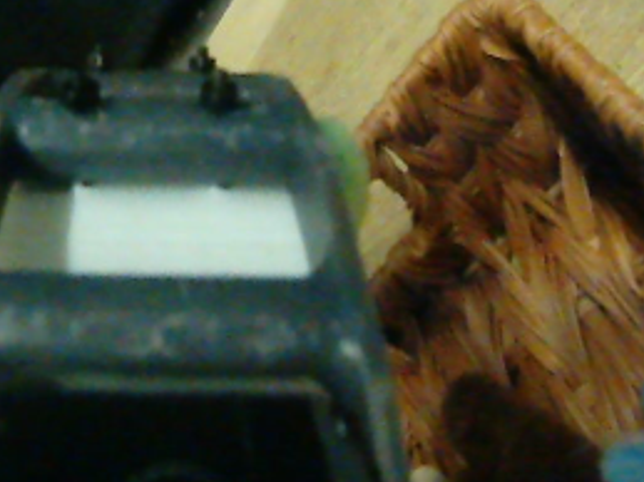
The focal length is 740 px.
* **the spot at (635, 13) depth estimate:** 27cm
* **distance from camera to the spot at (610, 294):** 24cm
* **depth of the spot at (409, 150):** 25cm
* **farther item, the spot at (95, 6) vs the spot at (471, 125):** the spot at (95, 6)
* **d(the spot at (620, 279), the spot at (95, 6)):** 36cm
